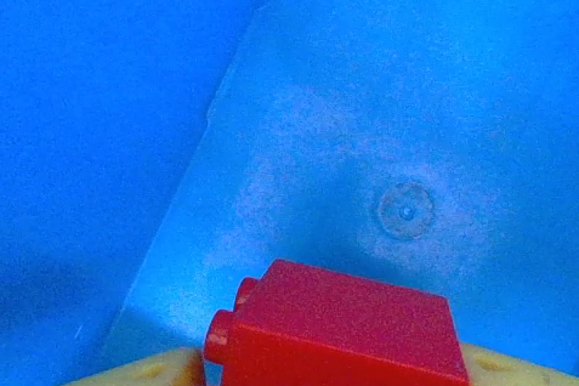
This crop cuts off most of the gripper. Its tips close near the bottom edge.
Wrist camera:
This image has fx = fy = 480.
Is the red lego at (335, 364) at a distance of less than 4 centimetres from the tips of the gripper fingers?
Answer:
yes
